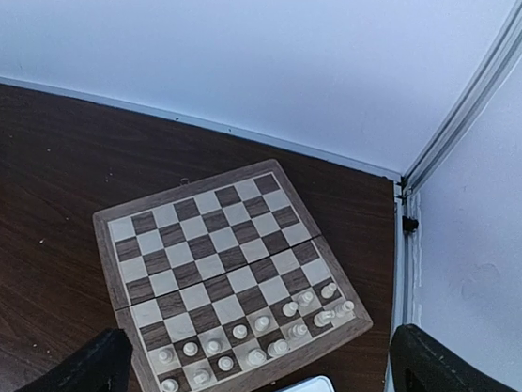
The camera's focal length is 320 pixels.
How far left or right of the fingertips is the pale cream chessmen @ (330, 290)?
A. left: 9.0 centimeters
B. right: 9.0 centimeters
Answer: B
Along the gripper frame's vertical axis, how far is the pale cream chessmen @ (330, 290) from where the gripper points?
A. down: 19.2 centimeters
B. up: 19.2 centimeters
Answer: A
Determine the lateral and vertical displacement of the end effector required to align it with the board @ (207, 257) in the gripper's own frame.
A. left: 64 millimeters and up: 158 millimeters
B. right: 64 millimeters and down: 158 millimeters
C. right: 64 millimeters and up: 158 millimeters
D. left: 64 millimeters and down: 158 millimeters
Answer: D
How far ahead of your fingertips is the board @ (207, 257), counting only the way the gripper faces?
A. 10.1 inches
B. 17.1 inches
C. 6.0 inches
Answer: A
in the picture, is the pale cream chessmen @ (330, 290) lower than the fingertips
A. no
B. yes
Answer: A
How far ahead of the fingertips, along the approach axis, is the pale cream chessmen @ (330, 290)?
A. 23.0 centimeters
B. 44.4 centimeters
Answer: A
